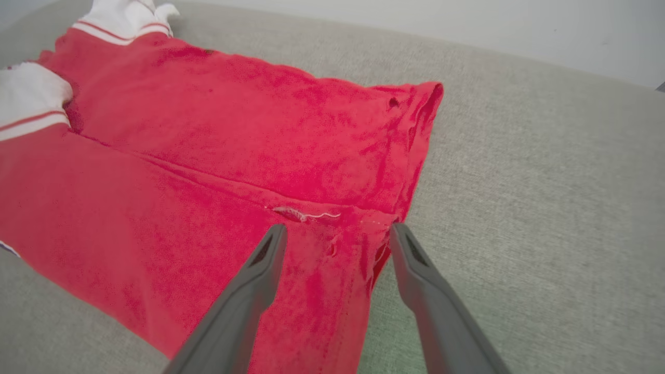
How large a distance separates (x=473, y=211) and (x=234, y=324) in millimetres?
153

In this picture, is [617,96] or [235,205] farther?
[617,96]

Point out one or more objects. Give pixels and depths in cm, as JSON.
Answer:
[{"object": "red hem", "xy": [363, 244], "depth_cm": 14.2}, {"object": "pale wall", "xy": [467, 26], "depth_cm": 37.4}]

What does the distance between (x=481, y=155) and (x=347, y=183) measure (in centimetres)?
10.0

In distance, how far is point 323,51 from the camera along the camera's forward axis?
24.9 cm

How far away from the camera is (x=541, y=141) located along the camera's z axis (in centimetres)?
18.8

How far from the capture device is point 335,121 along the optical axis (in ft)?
0.639

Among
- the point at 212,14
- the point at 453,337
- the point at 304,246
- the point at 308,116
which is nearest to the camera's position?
the point at 453,337

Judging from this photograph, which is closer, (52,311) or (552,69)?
(52,311)

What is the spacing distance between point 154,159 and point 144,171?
0.036 ft

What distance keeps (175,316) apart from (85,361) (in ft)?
0.244

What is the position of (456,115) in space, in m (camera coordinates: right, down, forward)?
(0.098, -0.056, 0.201)

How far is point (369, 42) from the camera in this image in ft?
0.835

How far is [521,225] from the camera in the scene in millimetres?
159

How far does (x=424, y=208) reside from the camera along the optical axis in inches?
6.53

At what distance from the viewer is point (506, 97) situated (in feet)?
0.694

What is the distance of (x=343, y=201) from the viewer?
16.4cm

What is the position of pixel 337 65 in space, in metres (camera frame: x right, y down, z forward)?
(0.005, -0.112, 0.237)
